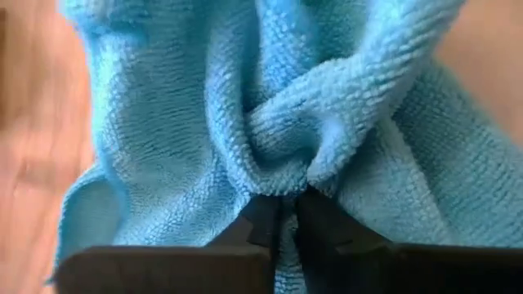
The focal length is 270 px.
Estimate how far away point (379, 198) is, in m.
0.083
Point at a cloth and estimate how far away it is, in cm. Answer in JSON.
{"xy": [265, 96], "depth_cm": 8.8}
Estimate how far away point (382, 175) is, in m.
0.082
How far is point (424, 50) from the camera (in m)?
0.067
